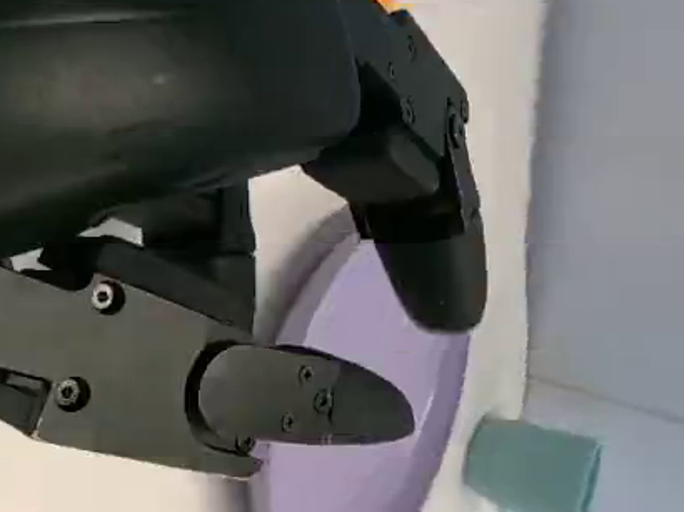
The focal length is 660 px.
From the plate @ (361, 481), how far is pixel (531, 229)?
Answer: Approx. 29 centimeters.
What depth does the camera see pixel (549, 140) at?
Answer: Approx. 52 centimeters.
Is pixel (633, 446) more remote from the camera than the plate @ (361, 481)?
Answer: Yes.
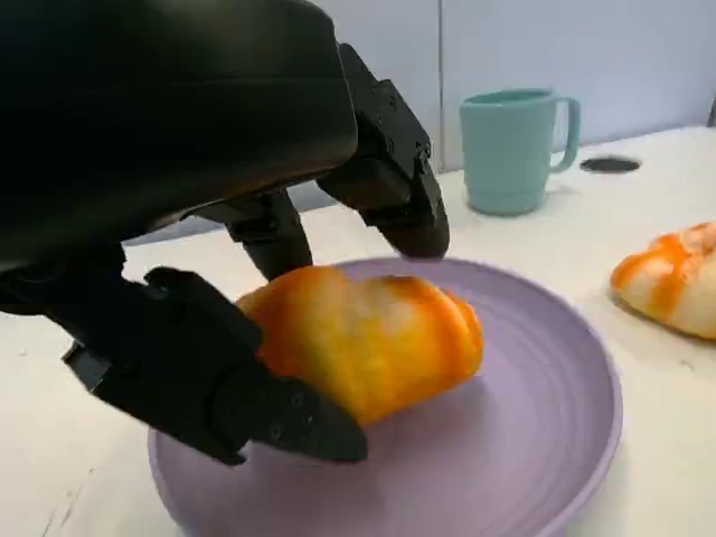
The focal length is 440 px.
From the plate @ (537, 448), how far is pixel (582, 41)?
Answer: Approx. 40 centimeters.
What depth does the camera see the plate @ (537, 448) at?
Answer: Approx. 16 centimeters.
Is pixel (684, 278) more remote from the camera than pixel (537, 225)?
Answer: No.
